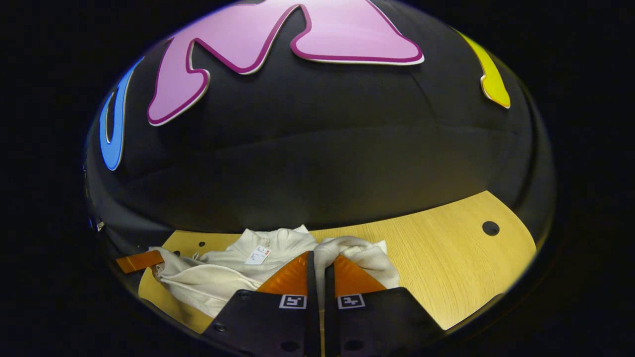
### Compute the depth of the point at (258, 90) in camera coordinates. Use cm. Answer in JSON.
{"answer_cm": 13.0}

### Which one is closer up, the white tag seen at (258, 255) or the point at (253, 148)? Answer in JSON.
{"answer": "point at (253, 148)"}

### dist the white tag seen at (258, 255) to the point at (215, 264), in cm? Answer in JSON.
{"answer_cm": 10.8}

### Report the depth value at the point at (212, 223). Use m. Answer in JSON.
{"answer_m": 0.309}

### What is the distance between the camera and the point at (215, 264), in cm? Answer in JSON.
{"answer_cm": 24.3}

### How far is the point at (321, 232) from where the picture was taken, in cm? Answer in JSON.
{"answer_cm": 32.5}

